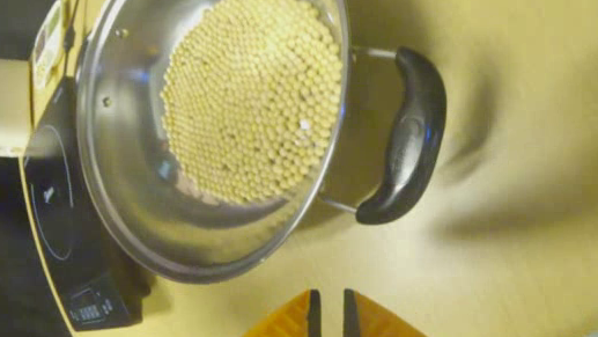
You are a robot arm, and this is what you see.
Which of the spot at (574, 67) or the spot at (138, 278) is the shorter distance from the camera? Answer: The spot at (574, 67)
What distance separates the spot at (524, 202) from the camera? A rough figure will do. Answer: 176 millimetres
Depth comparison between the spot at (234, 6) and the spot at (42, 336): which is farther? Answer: The spot at (42, 336)
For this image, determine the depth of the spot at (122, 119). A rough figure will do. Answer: 321 millimetres
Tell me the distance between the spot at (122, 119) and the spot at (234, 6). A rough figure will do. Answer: 157 millimetres
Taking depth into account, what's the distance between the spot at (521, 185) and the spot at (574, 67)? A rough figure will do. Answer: 80 millimetres
